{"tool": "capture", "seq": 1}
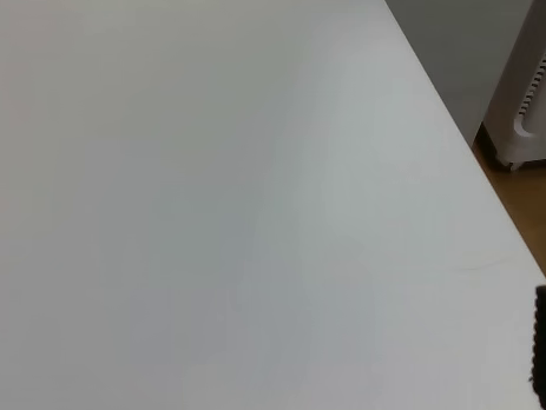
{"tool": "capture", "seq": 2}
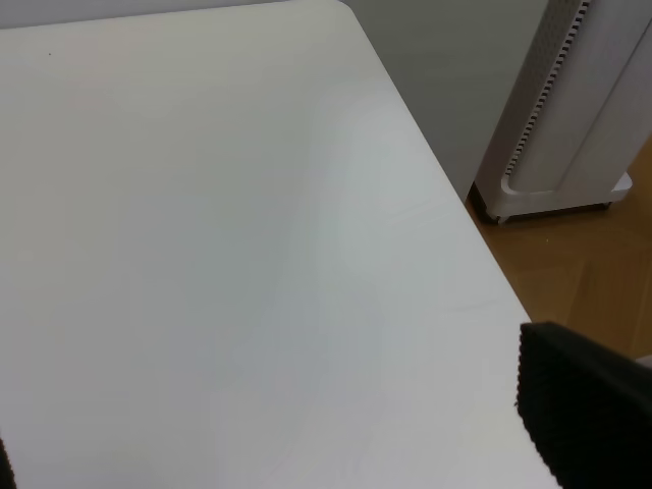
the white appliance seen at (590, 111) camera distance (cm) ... 118.3
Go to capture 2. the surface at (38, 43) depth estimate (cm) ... 54.6
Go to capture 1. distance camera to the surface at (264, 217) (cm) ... 41.5
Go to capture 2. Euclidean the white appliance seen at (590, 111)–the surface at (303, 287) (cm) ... 98.1
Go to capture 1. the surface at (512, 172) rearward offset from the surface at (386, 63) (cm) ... 95.2
